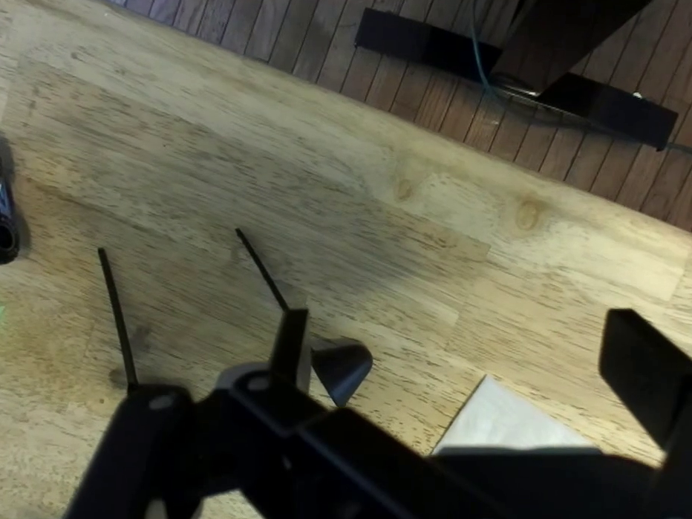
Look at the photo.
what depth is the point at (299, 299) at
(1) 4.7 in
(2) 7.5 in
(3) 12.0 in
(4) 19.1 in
3
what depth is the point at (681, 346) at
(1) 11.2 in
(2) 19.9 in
1
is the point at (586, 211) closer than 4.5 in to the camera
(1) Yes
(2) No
2
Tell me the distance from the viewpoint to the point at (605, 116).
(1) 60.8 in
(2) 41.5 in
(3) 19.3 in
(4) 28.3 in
2
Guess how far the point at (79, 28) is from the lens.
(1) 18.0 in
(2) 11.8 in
2
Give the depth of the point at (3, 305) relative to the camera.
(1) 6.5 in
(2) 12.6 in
2
